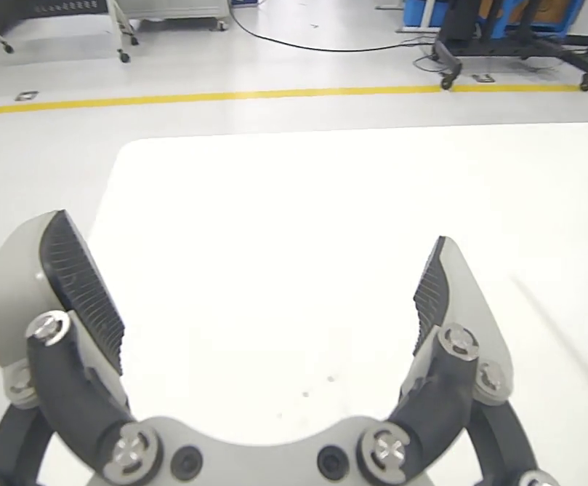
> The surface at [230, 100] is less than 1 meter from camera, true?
no
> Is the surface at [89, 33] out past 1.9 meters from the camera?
yes
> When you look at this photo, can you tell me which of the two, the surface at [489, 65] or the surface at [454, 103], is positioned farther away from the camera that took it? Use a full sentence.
Between the surface at [489, 65] and the surface at [454, 103], the greater distance from the camera belongs to the surface at [489, 65].
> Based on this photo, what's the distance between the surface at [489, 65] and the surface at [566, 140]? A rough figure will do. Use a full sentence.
Measured point to point, the surface at [489, 65] and the surface at [566, 140] are 2.4 meters apart.
